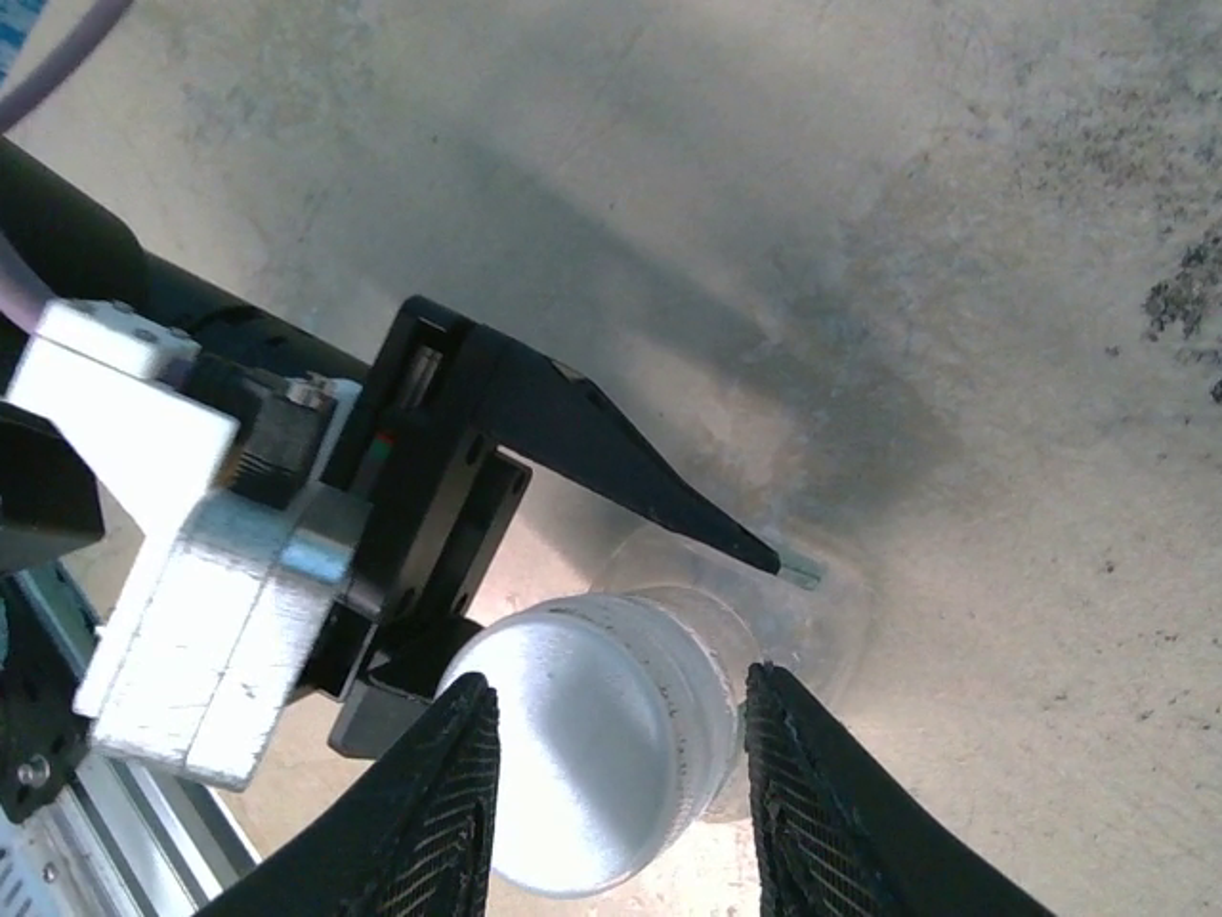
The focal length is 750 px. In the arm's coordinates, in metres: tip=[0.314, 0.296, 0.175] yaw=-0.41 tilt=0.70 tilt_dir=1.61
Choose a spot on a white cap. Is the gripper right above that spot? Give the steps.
White cap: pixel (583, 736)
Where the gripper would land: (632, 704)
Offset right in the image ≈ -0.006 m
Offset up in the image ≈ -0.004 m
Image right, in the arm's axes = (cos(yaw), sin(yaw)) = (cos(-0.41), sin(-0.41)) = (0.917, -0.399)
Image up, in the arm's axes = (-sin(yaw), cos(yaw)) = (0.399, 0.917)
Move = offset right * image right + offset up * image up = -0.006 * (0.917, -0.399) + (-0.004) * (0.399, 0.917) = (-0.007, -0.001) m
New position = tip + move = (0.314, 0.296) + (-0.007, -0.001) = (0.307, 0.295) m
Length of the move = sqrt((-0.007)^2 + (-0.001)^2) = 0.007 m
Lined up (within 0.02 m)? 0.007 < 0.02, so yes
